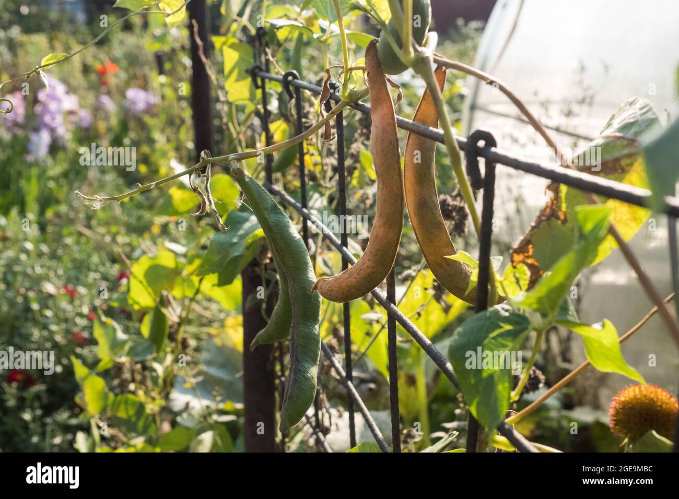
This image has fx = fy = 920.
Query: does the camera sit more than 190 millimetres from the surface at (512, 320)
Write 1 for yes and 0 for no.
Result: 1
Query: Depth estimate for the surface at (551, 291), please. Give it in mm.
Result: 416 millimetres
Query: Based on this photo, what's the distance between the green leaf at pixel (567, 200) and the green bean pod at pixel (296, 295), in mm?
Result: 177 millimetres
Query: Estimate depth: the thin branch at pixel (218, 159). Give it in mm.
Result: 574 millimetres
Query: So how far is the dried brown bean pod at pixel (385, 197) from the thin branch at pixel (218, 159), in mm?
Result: 118 millimetres
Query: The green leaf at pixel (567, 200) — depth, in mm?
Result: 508 millimetres
